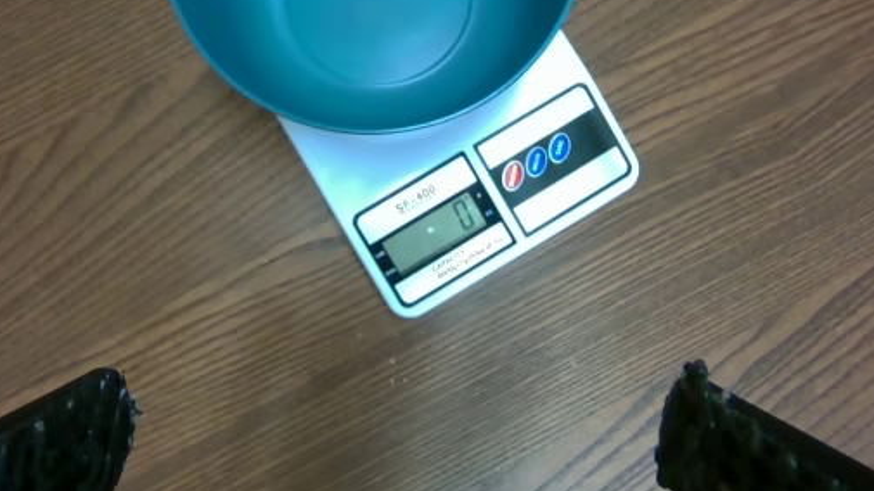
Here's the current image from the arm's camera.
**Q: in the gripper frame, how should the end effector translate to align with the blue bowl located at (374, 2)?**
1.5 centimeters to the left; 3.9 centimeters up

**Is the white scale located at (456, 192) to your left, gripper-wise? (yes/no)**
No

**What depth does the camera see the white scale at?**
29.1 centimeters

